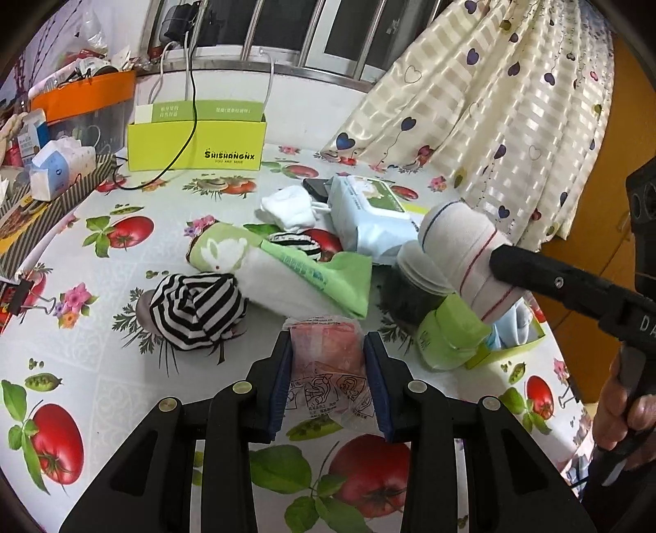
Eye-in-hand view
Where along the depth axis is the surface at column 474, row 217, counting from the camera? Answer in mm. A rough figure will do. Don't use digits. One hundred twenty-five millimetres
how far away is the surface at column 293, row 142 from the surface at column 474, row 217
Answer in mm. A rough figure will do. Don't use digits. Five hundred seventy-three millimetres
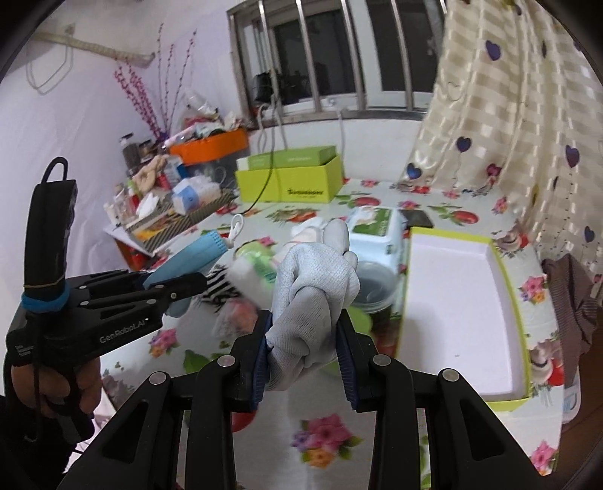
Where along the depth axis is the surface at column 417, row 166, counting from the camera? Answer in mm. A rough figure will do. Don't use digits. Five hundred thirty-four millimetres
how far away is the surface at column 217, row 130 from the surface at column 155, row 386
Answer in mm. A rough figure will do. Don't use digits. Seven hundred eighty-one millimetres
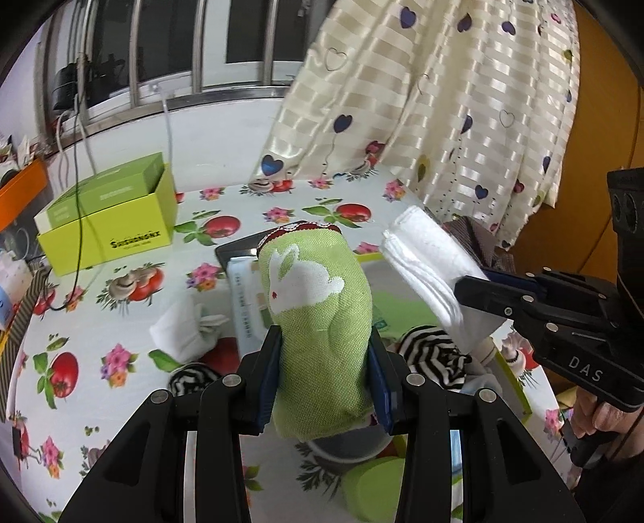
Where along the depth axis is the surface at column 216, row 189, counting from the camera? Answer in mm. A rough figure will do. Don't use digits. Four hundred eighty-nine millimetres
how far away is the surface at column 378, row 270 from the surface at column 150, row 215
Answer in mm. A rough figure will do. Don't use digits. Three hundred forty-nine millimetres
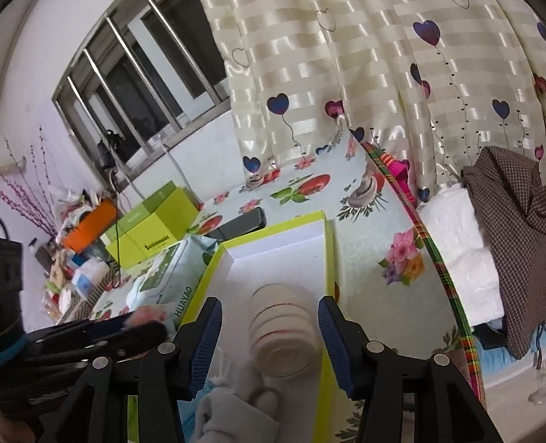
Where along the depth axis is the surface at column 293, row 409, counting from the camera? Answer in mm. A rough figure will do. Don't use digits. One hundred twenty-three millimetres
how far away is the surface at column 321, row 272 from the surface at column 100, row 129
Answer in mm. A rough figure will do. Don't use digits. Eight hundred thirty-one millimetres
